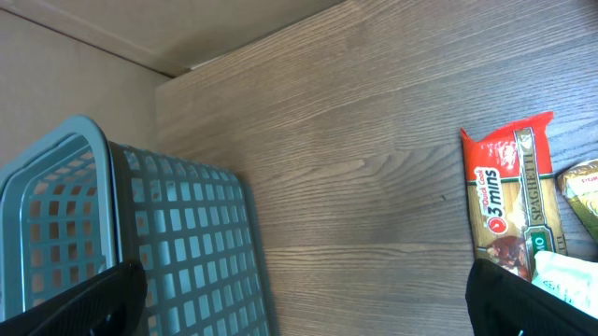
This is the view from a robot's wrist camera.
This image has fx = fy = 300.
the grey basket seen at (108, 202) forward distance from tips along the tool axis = 17.1 cm
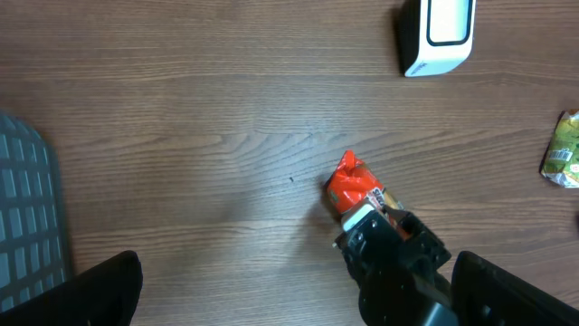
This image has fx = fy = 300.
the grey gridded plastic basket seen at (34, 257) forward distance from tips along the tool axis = 14.2 cm
